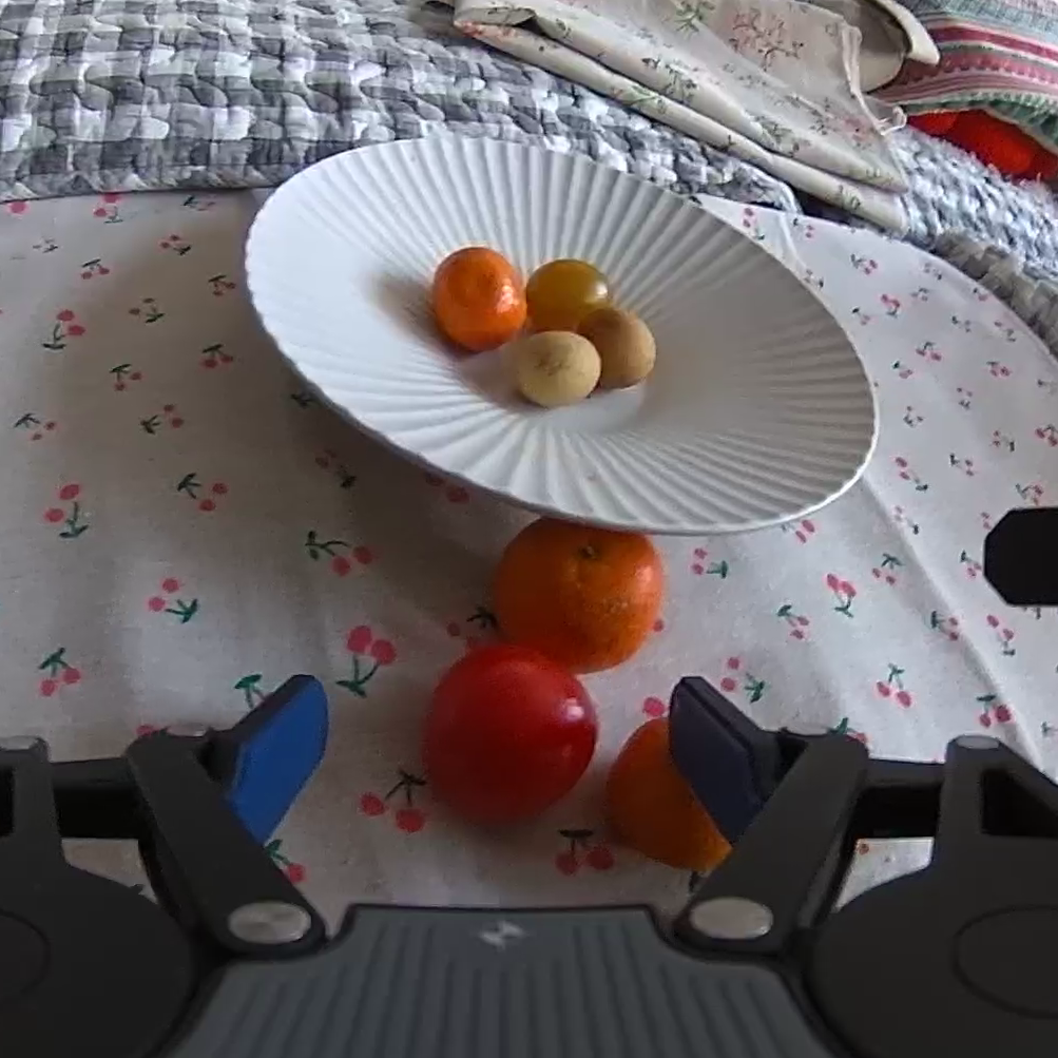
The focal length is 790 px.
**Would you need to add to the white ribbed plate seen at (752, 423)'s x-coordinate to reach the centre's x?**
No.

**To drag a selection box from the center of the red tomato seen at (512, 723) to the center of the yellow-green fruit seen at (559, 366) in top-origin pixel coordinates, would the y displacement be positive or negative?**
Negative.

**Suppose two copies of the white ribbed plate seen at (752, 423) slid sideways at the same speed in opposite directions. Which way, left or right, is the one that exits the photo last going?**
Left.

**Would the yellow-green fruit seen at (559, 366) need a longer hook than the red tomato seen at (512, 723) to pull it in to the camera?**
Yes.

**Compared with the mandarin seen at (576, 595), does the yellow-green fruit seen at (559, 366) have more room between it and the photo's bottom edge?**
Yes.

